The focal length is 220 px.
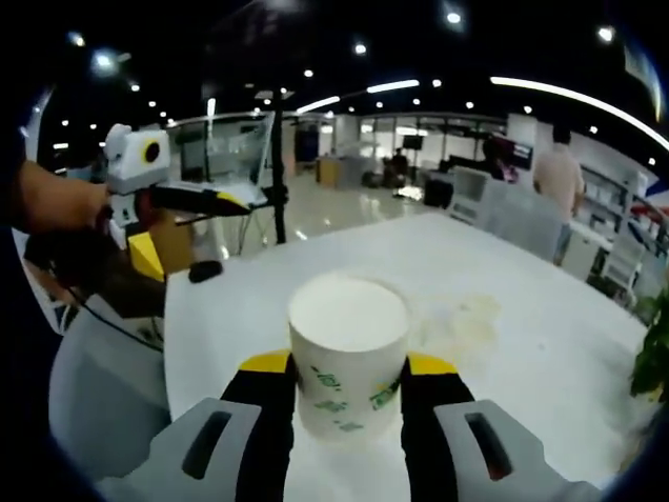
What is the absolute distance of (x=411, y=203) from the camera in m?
4.602

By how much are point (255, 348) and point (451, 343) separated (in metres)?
0.296

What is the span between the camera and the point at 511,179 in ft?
6.720

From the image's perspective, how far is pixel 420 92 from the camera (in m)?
4.233

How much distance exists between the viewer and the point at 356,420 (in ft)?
0.269

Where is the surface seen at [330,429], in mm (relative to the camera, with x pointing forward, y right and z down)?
(90, -3, 95)

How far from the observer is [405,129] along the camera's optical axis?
17.949ft

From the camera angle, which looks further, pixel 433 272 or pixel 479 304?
pixel 433 272

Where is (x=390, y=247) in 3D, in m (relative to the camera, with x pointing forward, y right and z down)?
(0.676, 0.174, -0.010)

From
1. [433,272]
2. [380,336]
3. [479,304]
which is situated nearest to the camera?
[380,336]

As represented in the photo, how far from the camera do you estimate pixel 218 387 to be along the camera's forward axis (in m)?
0.246

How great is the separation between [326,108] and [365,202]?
11.821 feet

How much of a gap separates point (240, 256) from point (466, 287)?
618 mm

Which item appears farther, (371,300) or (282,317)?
(282,317)

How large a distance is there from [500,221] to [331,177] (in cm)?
491.5

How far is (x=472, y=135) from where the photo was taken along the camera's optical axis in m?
4.313

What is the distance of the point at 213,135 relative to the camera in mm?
5204

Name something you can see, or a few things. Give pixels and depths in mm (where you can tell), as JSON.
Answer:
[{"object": "table", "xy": [545, 315]}, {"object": "tripod", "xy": [280, 167], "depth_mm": 704}]
